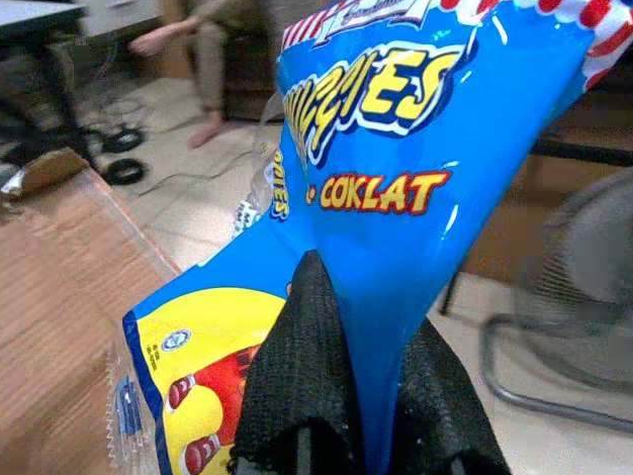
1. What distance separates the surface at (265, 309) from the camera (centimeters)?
Around 10.9 cm.
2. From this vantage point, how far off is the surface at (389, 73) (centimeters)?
Its depth is about 7.2 cm.
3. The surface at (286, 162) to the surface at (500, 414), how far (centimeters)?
Close to 95.2 cm.
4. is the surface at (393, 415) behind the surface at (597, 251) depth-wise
no
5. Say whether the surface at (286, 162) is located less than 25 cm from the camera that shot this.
yes
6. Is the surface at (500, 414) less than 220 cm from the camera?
yes
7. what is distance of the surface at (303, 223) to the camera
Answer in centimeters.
About 12.2 cm.
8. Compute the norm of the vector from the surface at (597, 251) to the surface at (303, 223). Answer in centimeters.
Close to 74.8 cm.
